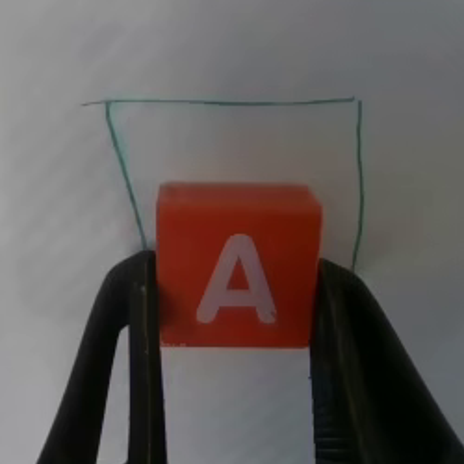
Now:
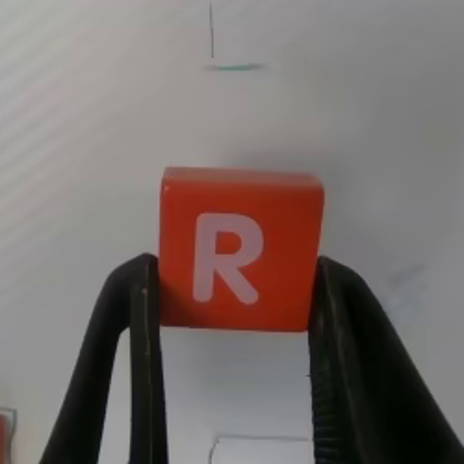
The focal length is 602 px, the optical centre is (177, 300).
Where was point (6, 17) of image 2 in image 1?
out of view
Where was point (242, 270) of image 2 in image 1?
moved
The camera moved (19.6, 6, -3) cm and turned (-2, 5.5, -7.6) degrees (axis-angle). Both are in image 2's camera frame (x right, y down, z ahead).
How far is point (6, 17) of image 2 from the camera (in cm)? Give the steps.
Same point in image 1: out of view, so can't triangulate
Depth by eye ≈ 15.2 cm
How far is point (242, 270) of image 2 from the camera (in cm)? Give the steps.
Same point in image 1: it moved, so can't triangulate
Depth by eye ≈ 11.3 cm
